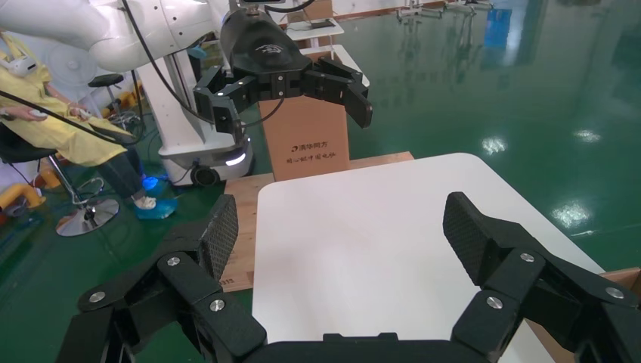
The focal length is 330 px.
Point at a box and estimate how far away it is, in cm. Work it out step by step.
Position in the image: (305, 128)
Opposite edges: (266, 142), (346, 129)
Size in pixels = sqrt((346 - 266)^2 + (142 - 129)^2) = 81 px
Physical size ≈ 36.8 cm
Depth = focal length * physical size / size in pixels = 330 * 36.8 / 81 = 149.9 cm
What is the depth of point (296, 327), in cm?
48.5
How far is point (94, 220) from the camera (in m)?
2.09
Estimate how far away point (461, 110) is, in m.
2.51
